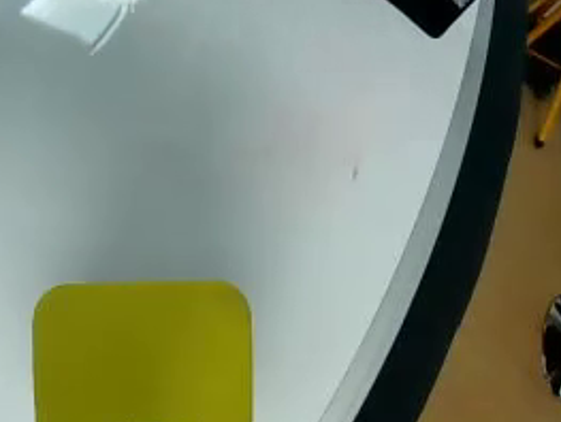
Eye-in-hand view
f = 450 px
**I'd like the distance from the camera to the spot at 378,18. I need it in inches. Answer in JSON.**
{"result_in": 13.1}

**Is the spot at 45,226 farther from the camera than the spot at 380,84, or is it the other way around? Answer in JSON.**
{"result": "spot at 380,84"}

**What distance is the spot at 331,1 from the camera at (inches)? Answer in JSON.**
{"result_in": 12.6}

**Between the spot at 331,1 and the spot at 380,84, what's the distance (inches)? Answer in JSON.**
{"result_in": 3.1}

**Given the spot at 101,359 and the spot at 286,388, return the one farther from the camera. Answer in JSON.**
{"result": "spot at 286,388"}

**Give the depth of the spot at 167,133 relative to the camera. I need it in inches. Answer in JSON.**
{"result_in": 9.4}

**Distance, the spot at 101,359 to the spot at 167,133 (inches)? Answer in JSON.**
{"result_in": 7.0}

